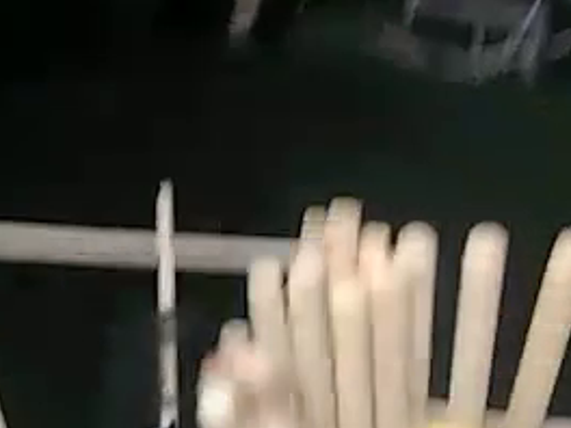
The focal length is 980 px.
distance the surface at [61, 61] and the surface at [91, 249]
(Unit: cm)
My estimate is 11.4 cm.
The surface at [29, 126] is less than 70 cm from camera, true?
Yes.
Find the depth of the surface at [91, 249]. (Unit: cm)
Maybe 37.8 cm.
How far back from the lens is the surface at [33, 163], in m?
It's 0.403 m away.
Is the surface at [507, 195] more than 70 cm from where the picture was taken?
No.
